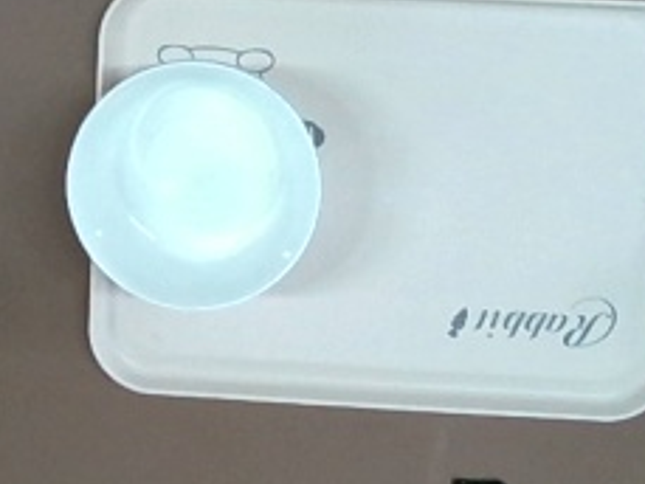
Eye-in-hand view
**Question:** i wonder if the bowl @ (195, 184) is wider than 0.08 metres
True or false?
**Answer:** True.

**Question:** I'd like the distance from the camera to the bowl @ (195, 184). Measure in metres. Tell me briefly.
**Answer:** It's about 0.548 metres away.

